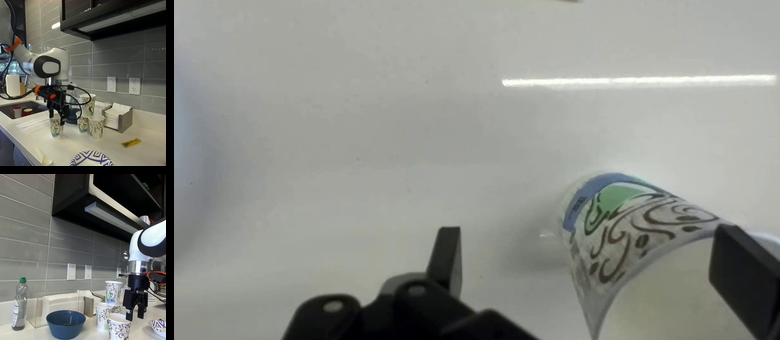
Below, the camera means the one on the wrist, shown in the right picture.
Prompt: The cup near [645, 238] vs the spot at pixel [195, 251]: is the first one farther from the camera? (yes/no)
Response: No

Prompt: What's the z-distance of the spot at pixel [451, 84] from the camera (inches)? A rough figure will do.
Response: Roughly 10 inches

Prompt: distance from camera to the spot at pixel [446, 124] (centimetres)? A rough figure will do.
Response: Roughly 25 centimetres

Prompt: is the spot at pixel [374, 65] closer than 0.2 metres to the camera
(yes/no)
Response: No

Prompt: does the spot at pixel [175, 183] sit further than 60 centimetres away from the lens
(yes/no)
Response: No

